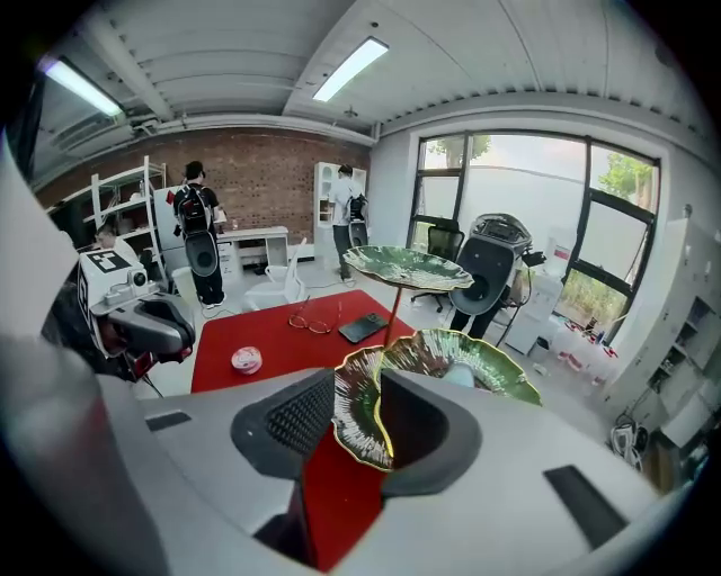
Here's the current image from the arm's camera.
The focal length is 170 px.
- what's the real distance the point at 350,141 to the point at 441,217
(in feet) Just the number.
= 7.9
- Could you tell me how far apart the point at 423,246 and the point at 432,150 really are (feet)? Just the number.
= 6.1
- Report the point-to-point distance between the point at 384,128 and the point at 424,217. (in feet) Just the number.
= 6.7
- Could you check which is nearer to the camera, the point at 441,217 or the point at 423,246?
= point at 441,217
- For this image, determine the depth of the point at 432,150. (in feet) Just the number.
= 8.1
